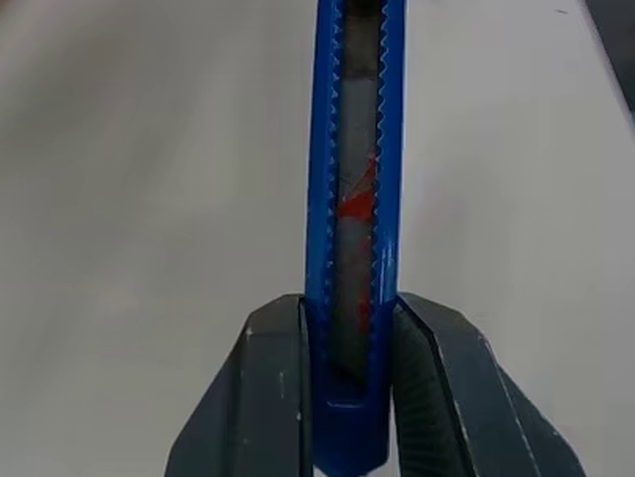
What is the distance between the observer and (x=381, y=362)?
0.091m

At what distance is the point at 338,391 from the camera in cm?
9.1

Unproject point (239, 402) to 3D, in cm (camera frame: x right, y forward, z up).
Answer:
(-0.9, 6.8, -1.8)

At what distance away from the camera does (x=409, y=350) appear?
0.271 feet

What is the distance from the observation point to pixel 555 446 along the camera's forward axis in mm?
65

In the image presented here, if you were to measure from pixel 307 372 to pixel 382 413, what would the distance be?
0.023 metres

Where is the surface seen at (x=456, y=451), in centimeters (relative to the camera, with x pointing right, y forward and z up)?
(1.4, 6.3, -2.2)

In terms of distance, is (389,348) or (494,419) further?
(389,348)

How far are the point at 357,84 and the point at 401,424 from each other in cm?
5.5

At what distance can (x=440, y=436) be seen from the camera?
0.068 meters

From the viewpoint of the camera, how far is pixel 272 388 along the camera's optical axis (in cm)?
6.9

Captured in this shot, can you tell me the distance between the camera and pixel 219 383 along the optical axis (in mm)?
72

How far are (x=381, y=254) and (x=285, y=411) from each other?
3.5 centimetres

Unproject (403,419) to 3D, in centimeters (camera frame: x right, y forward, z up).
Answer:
(1.2, 8.3, -2.5)

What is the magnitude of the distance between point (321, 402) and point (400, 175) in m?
0.037

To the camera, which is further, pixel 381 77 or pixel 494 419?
pixel 381 77

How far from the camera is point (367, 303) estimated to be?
0.311 feet

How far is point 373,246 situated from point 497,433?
0.127 feet

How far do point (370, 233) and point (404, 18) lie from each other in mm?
37

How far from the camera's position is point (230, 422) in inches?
2.61
